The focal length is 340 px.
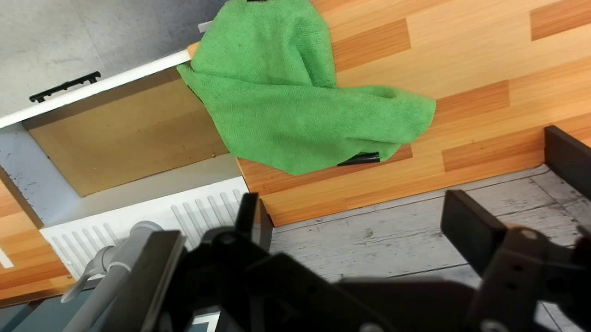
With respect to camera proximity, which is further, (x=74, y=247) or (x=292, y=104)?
(x=74, y=247)

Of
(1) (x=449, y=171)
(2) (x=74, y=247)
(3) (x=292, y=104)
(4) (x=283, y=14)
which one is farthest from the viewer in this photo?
(2) (x=74, y=247)

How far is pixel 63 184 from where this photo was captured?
0.57 m

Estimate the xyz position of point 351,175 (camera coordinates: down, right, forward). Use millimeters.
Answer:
(11, 71, 426)

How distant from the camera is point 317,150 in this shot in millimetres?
388

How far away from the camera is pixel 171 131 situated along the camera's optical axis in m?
0.52

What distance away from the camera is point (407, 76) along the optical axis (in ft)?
1.20

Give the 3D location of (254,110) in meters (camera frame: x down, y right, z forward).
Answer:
(-0.063, -0.046, 0.378)

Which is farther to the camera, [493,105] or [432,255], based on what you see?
[493,105]

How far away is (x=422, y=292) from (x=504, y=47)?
349 mm

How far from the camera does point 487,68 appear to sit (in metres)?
0.36

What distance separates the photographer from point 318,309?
7.4 centimetres

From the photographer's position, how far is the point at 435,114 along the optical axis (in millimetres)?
383

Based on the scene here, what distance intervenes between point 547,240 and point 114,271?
43.1cm

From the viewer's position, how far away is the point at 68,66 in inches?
39.74

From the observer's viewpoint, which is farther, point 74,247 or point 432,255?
point 74,247

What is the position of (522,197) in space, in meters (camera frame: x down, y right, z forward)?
(0.034, 0.250, 0.373)

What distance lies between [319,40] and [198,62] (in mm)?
135

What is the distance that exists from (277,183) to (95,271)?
0.26 m

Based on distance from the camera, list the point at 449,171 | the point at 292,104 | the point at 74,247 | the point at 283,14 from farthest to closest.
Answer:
the point at 74,247 > the point at 449,171 > the point at 292,104 > the point at 283,14

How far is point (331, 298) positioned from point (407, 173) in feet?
1.20

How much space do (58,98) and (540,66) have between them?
1.831ft

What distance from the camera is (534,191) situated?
0.38 m
